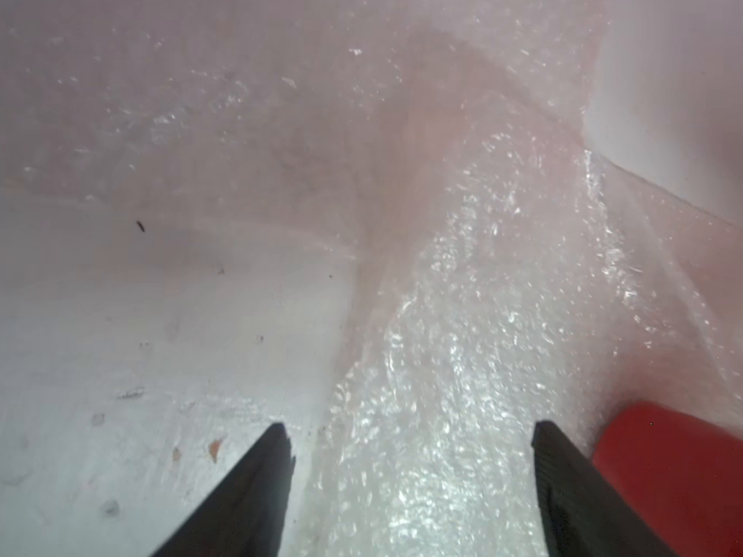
### How far apart are the jaw tips and the red mug near (x=690, y=482)? Tell me briefly.
0.150 meters from the fingertips.

